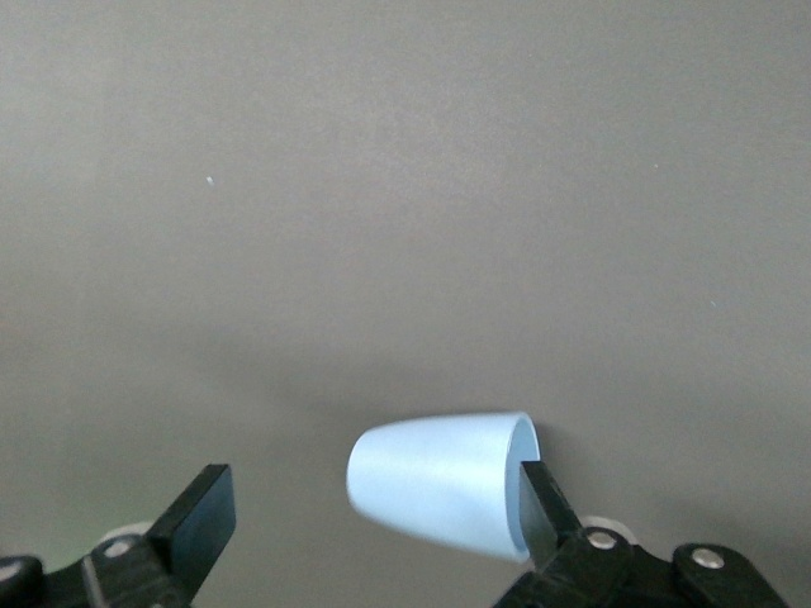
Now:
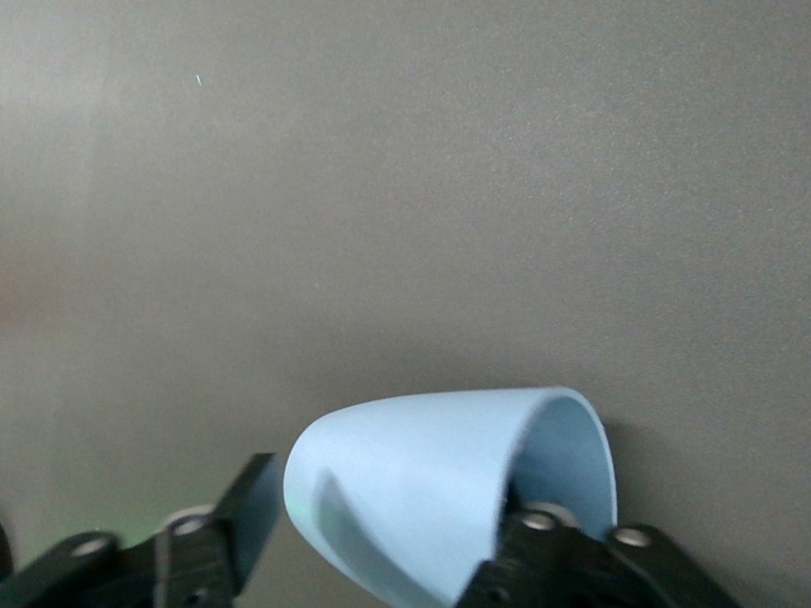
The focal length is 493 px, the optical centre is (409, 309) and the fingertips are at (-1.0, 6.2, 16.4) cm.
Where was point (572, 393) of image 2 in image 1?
[523, 415]
